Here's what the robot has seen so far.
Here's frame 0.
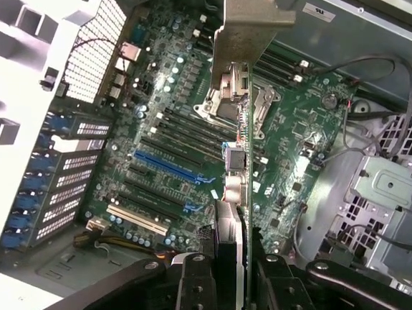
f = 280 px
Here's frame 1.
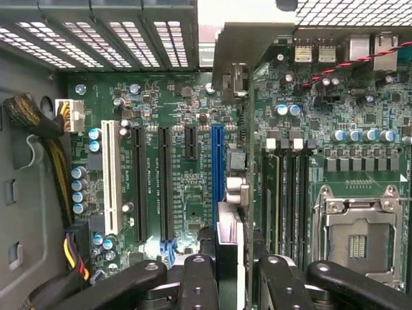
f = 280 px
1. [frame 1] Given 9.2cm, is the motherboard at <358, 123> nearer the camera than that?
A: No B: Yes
A
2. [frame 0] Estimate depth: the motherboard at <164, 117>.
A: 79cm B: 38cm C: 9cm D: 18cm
B
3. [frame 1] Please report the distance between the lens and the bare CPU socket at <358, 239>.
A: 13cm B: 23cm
B
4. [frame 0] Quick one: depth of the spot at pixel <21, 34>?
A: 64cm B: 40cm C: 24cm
B
